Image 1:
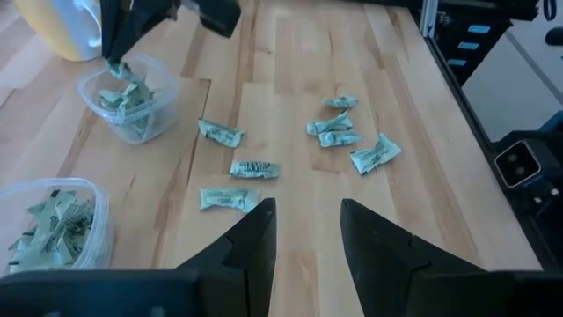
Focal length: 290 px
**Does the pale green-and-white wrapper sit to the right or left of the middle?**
right

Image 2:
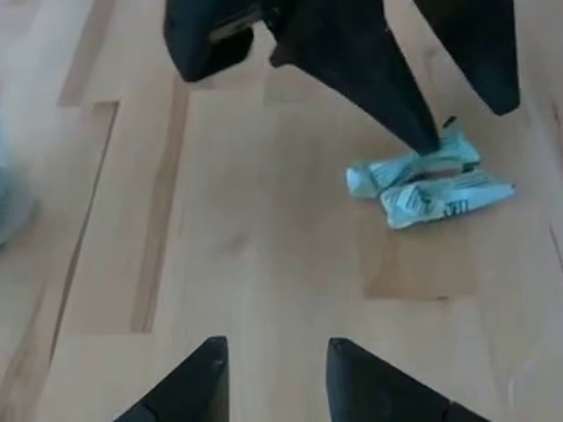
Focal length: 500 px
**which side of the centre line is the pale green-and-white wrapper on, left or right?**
right

